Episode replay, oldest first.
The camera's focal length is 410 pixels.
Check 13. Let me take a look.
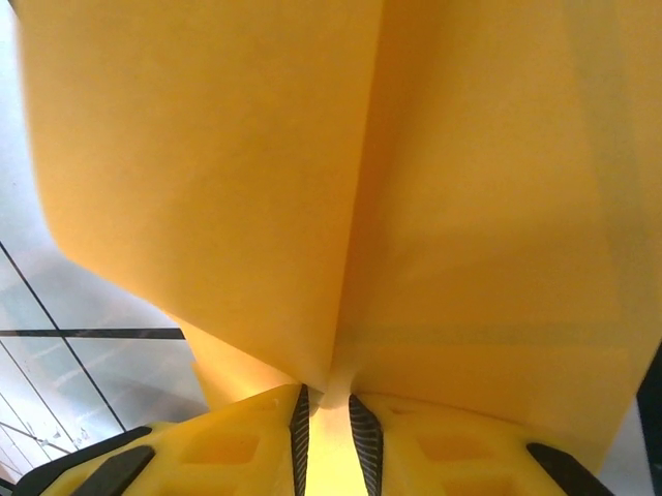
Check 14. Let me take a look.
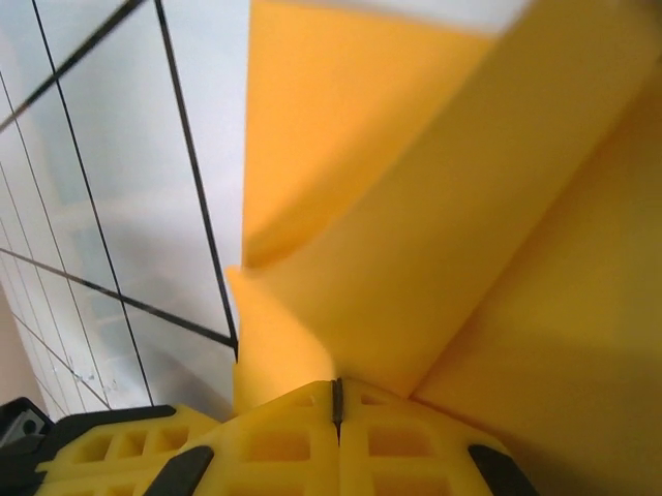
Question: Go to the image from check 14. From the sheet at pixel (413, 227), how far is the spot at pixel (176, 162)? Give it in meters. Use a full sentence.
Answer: The actual distance between the sheet at pixel (413, 227) and the spot at pixel (176, 162) is close to 0.082 m.

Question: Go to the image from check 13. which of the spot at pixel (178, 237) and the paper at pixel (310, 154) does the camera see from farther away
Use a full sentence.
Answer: Of the spot at pixel (178, 237) and the paper at pixel (310, 154), the one farther from the camera is the spot at pixel (178, 237).

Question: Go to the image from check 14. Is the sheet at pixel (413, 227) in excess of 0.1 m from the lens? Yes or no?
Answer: no

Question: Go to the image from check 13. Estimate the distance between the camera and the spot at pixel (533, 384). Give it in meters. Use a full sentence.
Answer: In camera coordinates, the spot at pixel (533, 384) has a depth of 0.065 m.

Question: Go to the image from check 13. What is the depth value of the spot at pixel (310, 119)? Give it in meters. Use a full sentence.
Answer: The z-distance from the camera to the spot at pixel (310, 119) is 0.063 m.

